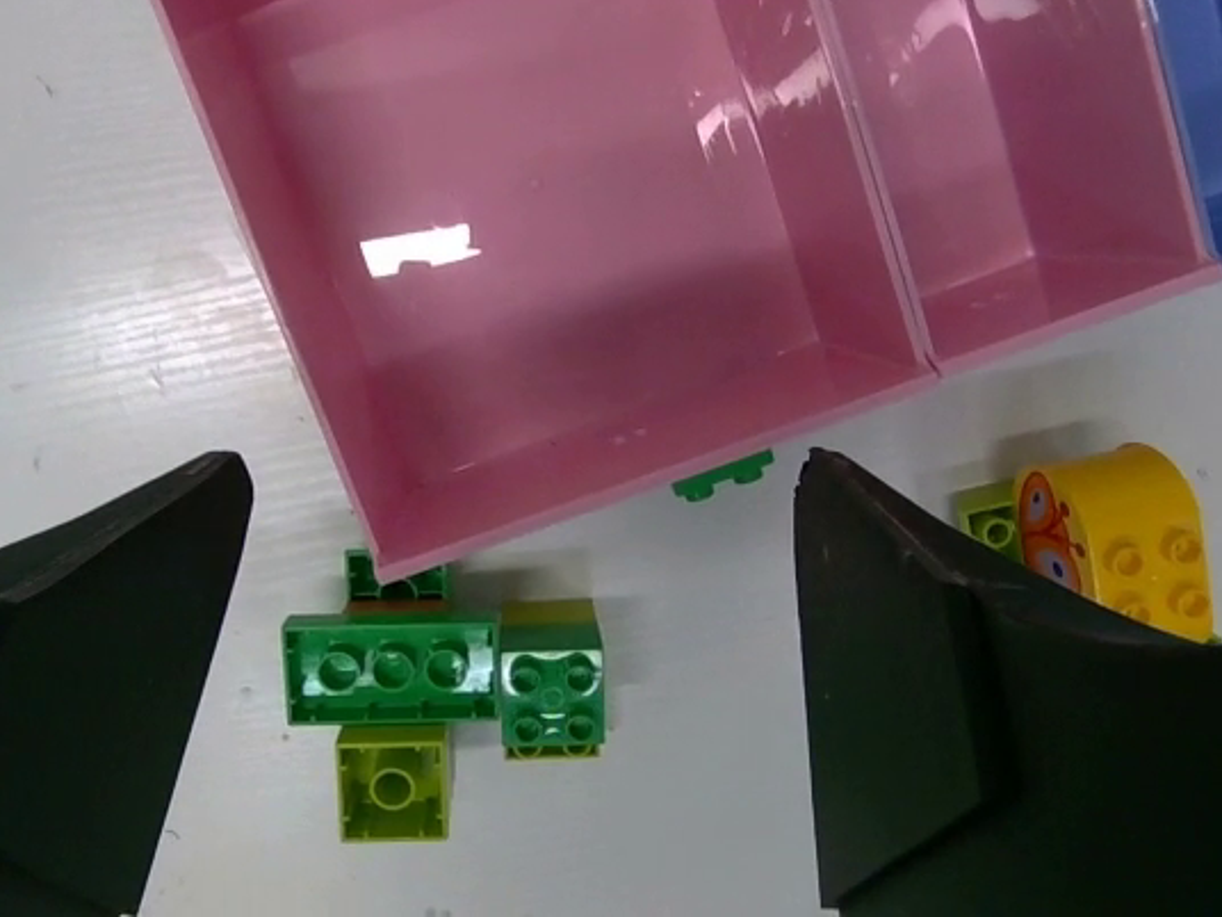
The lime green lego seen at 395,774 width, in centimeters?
I'd estimate 3.3 cm.
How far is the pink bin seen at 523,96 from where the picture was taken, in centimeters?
The camera is 28.1 cm from the pink bin seen at 523,96.
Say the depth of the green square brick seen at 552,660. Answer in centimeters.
Close to 26.9 cm.
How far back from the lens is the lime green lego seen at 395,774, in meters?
0.268 m, roughly.
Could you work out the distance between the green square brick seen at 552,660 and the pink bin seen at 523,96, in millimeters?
The distance is about 174 mm.
